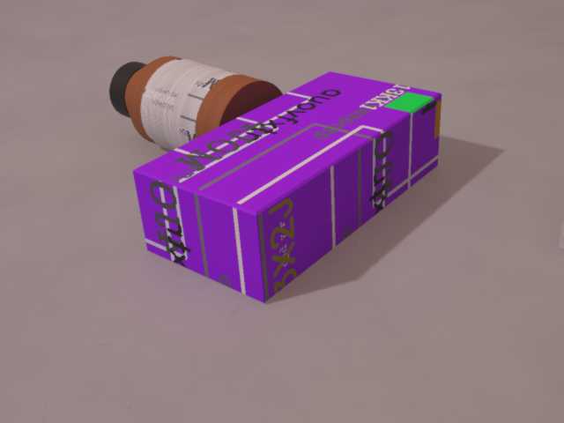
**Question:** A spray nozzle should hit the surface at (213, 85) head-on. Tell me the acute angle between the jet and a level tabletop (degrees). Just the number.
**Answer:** 67

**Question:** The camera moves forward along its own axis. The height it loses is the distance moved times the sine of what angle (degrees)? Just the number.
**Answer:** 30

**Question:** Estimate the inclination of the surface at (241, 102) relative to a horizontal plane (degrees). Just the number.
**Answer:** 90

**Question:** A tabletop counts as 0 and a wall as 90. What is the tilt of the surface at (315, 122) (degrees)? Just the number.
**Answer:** 0

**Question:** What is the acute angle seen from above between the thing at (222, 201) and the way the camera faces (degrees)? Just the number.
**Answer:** 41

